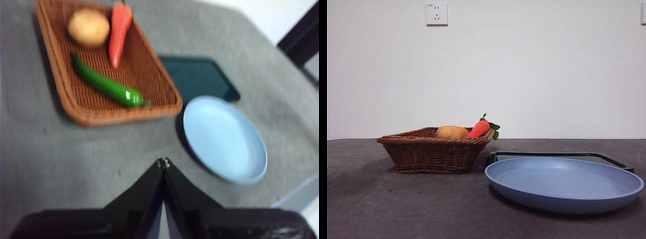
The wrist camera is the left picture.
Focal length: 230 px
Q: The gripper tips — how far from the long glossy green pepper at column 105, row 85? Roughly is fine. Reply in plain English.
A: From the fingertips, the distance to the long glossy green pepper at column 105, row 85 comes to 273 mm.
